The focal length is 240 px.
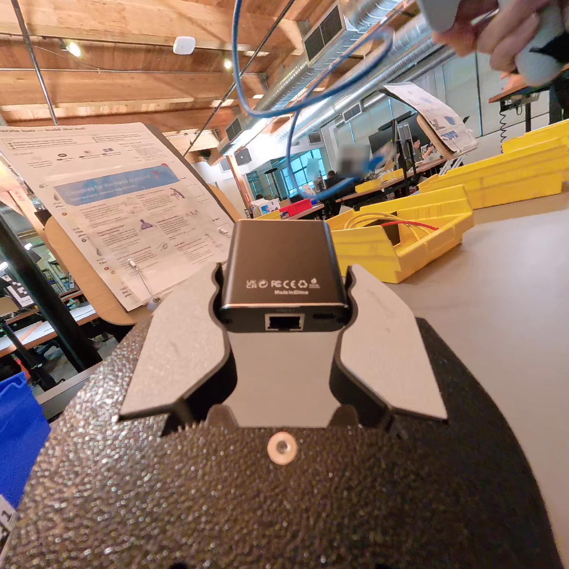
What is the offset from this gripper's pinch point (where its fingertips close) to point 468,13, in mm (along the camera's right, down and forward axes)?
(154, -216, 56)

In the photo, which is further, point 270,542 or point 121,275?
point 121,275

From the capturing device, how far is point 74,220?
1.336ft

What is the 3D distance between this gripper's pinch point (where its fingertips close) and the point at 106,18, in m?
3.943

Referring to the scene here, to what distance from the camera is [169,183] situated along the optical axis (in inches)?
20.72

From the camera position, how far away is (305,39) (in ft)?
10.929

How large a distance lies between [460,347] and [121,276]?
47.9 cm

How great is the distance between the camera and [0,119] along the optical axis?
2533 millimetres

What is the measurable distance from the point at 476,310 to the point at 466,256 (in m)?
0.172

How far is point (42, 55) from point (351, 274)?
480.8 centimetres

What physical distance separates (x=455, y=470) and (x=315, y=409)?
18.5 cm

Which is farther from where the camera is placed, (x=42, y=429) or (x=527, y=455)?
(x=42, y=429)

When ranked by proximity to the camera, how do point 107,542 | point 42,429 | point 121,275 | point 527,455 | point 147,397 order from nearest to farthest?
point 107,542 < point 147,397 < point 527,455 < point 42,429 < point 121,275

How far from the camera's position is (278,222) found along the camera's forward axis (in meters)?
0.126

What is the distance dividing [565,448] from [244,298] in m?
0.198

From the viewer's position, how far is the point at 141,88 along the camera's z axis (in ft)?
12.005

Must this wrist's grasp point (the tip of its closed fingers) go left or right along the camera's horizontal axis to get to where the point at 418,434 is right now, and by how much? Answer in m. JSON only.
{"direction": "right", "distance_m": 0.031}

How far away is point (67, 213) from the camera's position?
40.7cm

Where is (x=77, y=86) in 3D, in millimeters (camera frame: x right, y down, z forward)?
(-2804, -2680, 3239)

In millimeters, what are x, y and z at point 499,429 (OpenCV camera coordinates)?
(50, 34, 56)

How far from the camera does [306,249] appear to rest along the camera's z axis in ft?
0.370

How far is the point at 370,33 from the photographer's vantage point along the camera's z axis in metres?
3.619

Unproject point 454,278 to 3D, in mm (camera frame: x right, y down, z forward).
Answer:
(245, -9, 345)

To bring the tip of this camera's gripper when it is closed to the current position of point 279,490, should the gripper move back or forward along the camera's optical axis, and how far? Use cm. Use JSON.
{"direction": "back", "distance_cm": 10.0}

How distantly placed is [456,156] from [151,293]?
121.4cm

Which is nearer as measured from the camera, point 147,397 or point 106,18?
point 147,397

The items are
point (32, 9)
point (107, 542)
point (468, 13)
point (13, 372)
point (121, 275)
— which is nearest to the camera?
point (107, 542)
